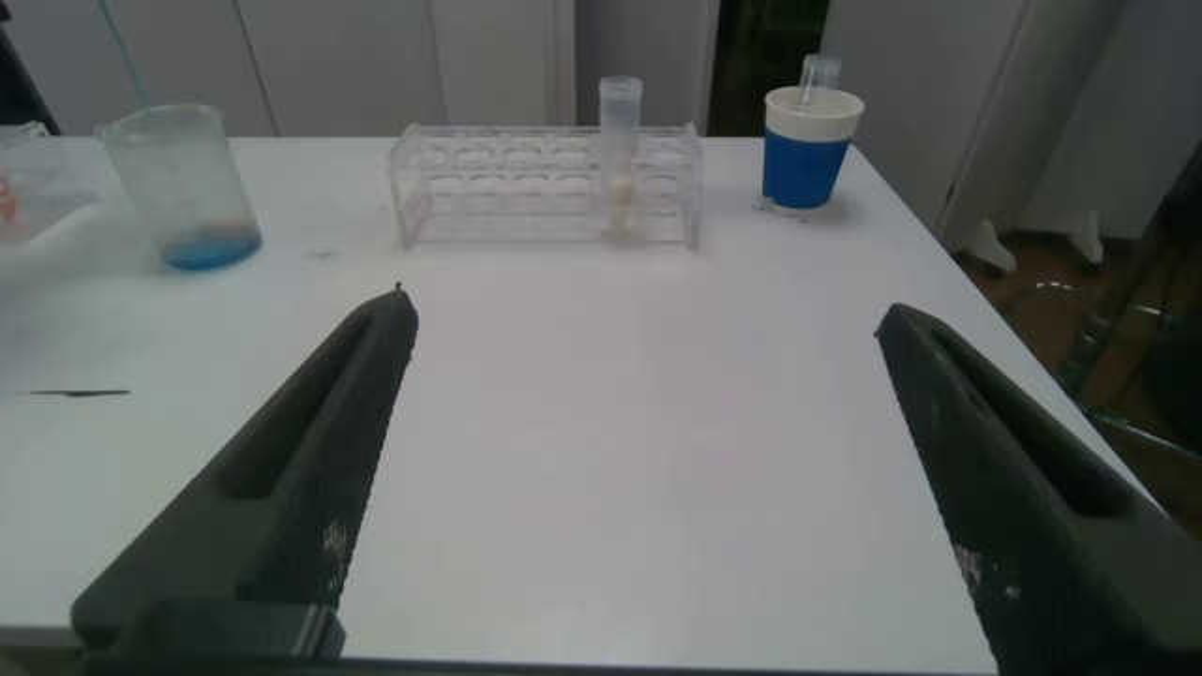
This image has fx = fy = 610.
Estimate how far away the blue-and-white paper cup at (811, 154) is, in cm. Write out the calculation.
Actual span ≈ 9.0 cm
Opposite edges: (809, 206), (815, 96)
Apparent span = sqrt((815 - 809)^2 + (206 - 96)^2) = 110 px
Depth = focal length * actual span / apparent span = 610 * 9.0 / 110 = 49.9 cm
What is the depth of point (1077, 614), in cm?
6.8
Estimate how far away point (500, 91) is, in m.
1.19
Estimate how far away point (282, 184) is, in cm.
58.3
